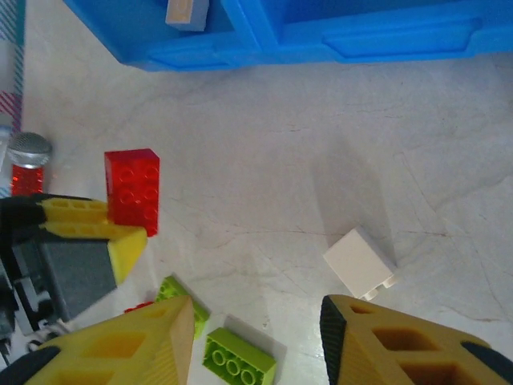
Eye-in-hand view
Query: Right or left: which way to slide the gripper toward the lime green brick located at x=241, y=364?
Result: left
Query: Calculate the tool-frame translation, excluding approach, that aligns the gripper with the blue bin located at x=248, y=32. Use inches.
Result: left 0.2, then up 3.0
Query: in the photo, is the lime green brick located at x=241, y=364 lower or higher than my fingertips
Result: Lower.
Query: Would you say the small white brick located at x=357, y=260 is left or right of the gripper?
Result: right
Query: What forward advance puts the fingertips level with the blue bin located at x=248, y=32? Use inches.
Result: 5.6
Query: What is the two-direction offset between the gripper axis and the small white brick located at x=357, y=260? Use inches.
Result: right 2.7, then down 2.4
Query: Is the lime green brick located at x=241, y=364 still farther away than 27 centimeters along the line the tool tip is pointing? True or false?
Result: False.
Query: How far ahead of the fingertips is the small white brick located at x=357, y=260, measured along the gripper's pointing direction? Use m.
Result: 0.102
